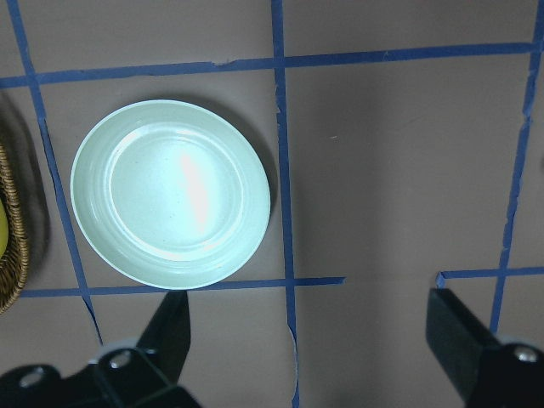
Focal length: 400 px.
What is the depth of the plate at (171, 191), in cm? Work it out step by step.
Actual span ≈ 19.6 cm
Edge pixels: (70, 194), (269, 194)
Span in pixels = 269 - 70 = 199 px
Depth = focal length * actual span / span in pixels = 400 * 19.6 / 199 = 39.4 cm
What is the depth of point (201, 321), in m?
0.472
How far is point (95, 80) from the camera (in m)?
0.380
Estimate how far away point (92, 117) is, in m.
0.392
